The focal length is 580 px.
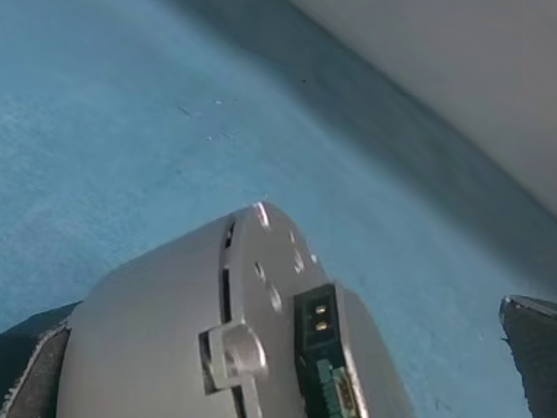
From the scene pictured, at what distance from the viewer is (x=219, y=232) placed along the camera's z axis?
8.9 cm

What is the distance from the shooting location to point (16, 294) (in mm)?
125

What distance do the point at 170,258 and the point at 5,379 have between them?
1.16 inches

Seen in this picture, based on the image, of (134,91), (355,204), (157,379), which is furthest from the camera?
(355,204)

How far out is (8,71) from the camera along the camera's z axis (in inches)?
7.02

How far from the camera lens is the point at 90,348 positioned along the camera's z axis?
75 millimetres

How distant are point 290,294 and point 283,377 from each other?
0.021 metres

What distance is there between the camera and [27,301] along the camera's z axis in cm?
12.6

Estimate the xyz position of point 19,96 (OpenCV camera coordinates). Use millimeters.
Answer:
(-79, -34, 174)

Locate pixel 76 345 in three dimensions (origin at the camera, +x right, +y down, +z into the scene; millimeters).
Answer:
(-28, 19, 77)

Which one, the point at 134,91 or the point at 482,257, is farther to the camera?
the point at 482,257

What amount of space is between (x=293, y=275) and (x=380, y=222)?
18.9 centimetres

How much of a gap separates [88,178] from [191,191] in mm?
39

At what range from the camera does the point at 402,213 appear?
30.8 cm

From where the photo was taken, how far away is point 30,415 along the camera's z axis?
0.219 ft

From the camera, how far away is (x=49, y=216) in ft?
0.484

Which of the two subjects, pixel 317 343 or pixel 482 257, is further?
pixel 482 257

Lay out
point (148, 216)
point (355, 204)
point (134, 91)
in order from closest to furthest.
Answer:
point (148, 216) < point (134, 91) < point (355, 204)

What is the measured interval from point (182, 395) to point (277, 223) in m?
0.045

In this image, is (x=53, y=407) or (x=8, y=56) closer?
(x=53, y=407)

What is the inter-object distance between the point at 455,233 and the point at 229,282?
283 mm

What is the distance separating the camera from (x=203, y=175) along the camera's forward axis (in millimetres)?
208

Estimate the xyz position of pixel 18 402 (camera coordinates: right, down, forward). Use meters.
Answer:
(-0.031, 0.023, 0.065)
